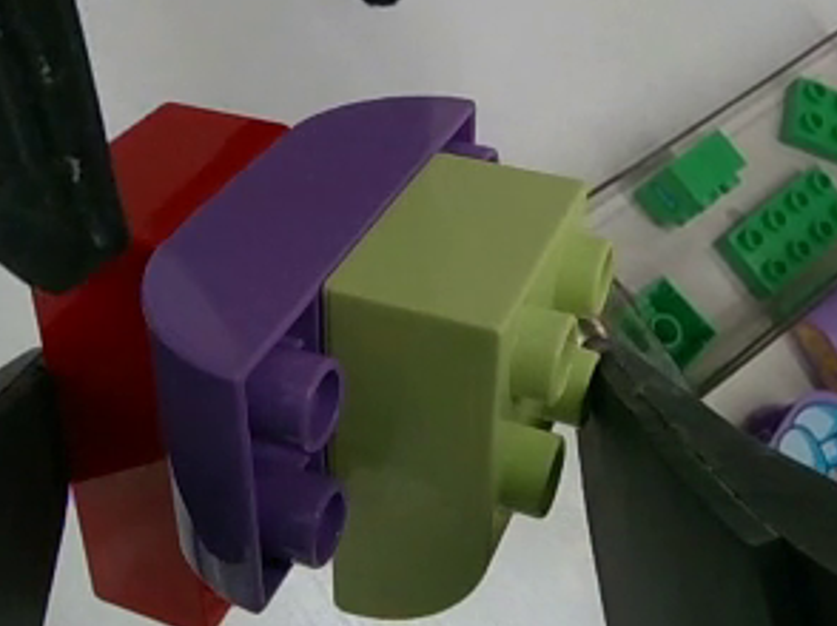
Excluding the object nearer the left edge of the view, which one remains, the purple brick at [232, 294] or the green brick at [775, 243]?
the green brick
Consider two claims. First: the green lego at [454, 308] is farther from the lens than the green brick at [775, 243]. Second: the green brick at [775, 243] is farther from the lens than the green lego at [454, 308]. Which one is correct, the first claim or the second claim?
the second claim
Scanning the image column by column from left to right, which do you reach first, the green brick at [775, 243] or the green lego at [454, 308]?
the green lego
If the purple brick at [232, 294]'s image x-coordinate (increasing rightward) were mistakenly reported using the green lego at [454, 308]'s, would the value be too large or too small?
too large
